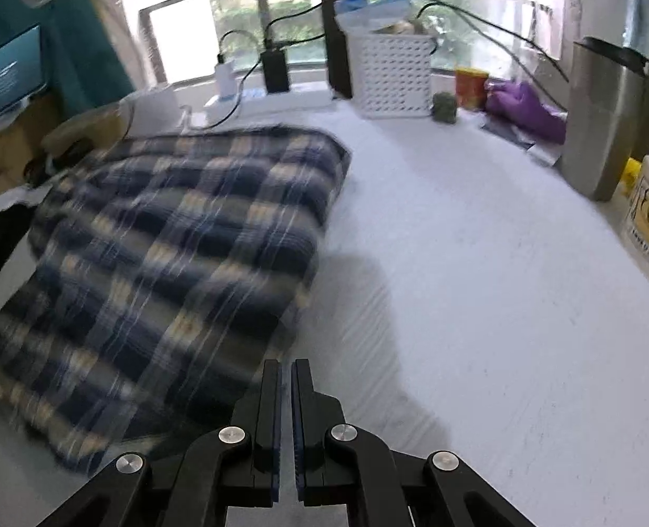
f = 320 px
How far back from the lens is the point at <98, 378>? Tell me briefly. Approximately 12.8 cm.
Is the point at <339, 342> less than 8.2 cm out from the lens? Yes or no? no
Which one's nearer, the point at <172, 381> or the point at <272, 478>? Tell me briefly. The point at <272, 478>, it seems.
